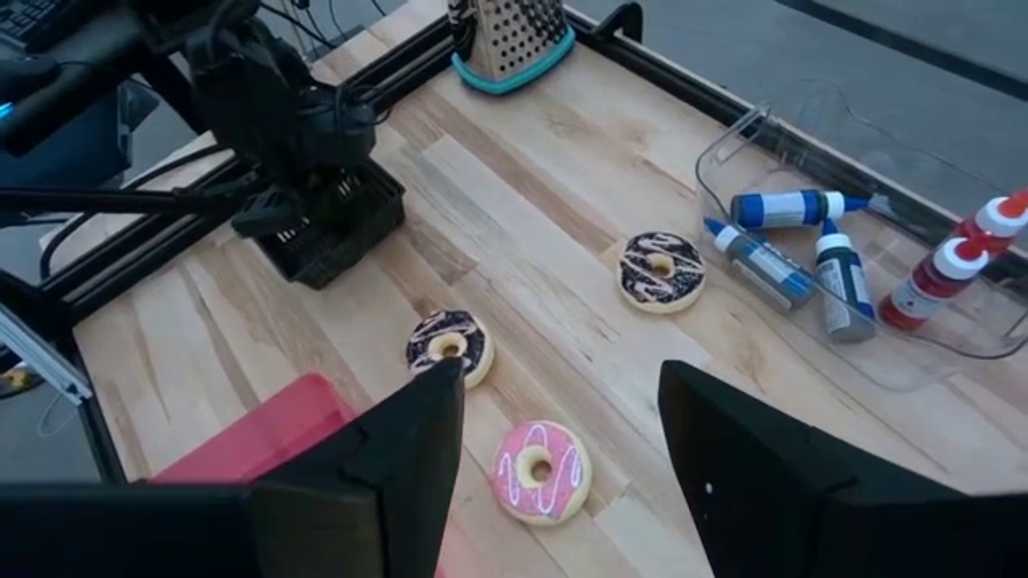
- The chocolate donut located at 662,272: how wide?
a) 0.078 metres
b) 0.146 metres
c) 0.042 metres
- a)
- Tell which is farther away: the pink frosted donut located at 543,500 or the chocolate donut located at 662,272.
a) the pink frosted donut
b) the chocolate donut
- b)
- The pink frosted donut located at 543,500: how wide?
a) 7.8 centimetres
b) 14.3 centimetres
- a)
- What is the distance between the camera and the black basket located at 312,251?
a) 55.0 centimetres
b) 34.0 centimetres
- a)
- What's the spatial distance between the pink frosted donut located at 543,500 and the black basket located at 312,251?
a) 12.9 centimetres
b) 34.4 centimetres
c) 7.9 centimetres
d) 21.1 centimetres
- b)
